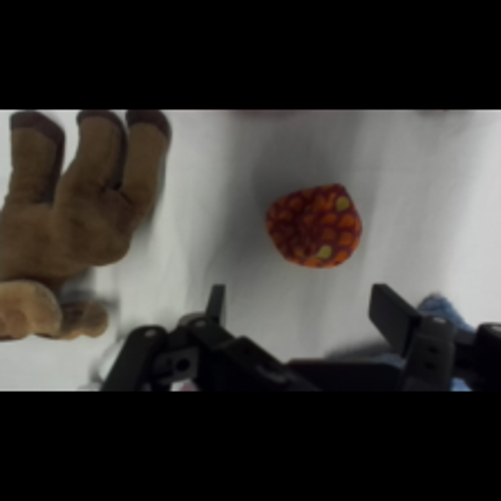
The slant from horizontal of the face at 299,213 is 37 deg.
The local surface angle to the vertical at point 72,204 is 71 deg.
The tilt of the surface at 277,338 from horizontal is 0 deg.
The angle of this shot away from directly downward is 13 deg.
